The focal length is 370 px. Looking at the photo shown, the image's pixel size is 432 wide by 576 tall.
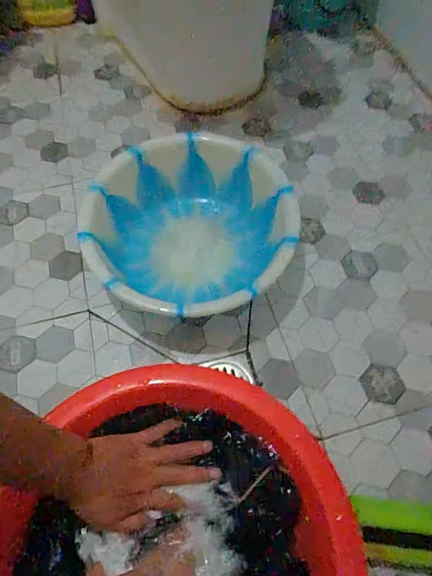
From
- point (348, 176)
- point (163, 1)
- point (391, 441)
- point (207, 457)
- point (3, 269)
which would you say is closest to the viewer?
point (207, 457)

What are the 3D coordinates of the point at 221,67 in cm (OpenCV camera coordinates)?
(1.4, -60.3, 102.1)

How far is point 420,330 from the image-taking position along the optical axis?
608 mm

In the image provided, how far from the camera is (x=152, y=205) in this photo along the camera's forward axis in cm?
72.1

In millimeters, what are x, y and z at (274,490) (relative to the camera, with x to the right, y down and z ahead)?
(69, 241, 444)

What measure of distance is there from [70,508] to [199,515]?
14.7 centimetres

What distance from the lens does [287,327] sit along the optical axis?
24.02 inches

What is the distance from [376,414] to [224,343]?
0.249 m

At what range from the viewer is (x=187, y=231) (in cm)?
72.6

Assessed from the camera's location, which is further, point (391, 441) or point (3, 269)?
point (3, 269)

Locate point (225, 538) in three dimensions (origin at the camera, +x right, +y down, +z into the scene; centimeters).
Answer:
(1.1, 28.8, 42.8)

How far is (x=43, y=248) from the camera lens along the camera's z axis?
2.305ft

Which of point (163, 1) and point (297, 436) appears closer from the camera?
point (297, 436)

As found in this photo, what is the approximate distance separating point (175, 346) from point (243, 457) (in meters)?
0.212

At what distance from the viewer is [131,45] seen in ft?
3.289

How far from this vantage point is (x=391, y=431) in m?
0.538

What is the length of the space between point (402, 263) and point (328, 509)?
43.6 cm

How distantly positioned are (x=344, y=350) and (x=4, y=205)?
2.300 ft

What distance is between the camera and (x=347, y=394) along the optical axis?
56.7 cm

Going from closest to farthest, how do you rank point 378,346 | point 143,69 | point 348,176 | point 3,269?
point 378,346 → point 3,269 → point 348,176 → point 143,69

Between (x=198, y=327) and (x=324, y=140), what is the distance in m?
0.525

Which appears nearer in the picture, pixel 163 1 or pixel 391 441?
pixel 391 441

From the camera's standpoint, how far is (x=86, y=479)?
1.432ft
